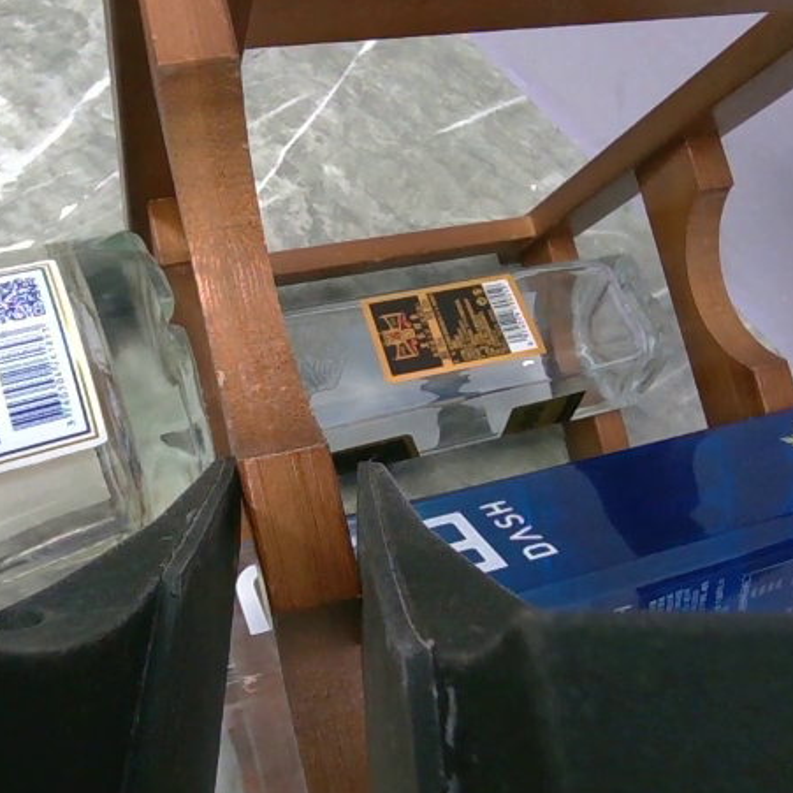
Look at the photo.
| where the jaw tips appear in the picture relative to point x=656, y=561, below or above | above |
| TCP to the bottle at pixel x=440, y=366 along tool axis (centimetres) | 13 |
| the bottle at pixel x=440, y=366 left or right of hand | right |
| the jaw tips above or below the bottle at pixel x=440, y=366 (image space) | below |
